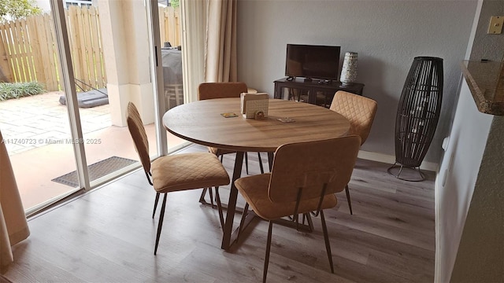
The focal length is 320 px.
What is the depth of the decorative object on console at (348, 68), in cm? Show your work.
Opposite edges: (350, 51), (347, 84)
Real size: about 32.3 cm
Size in the image = sqrt((350 - 347)^2 + (84 - 51)^2) = 33 px
Distance = focal length * real size / size in the image = 320 * 32.3 / 33 = 313.2 cm
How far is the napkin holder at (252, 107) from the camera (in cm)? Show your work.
Opposite edges: (240, 105), (268, 105)
Real size: about 18.3 cm
Size in the image = 268 - 240 = 28 px
Distance = focal length * real size / size in the image = 320 * 18.3 / 28 = 209.1 cm
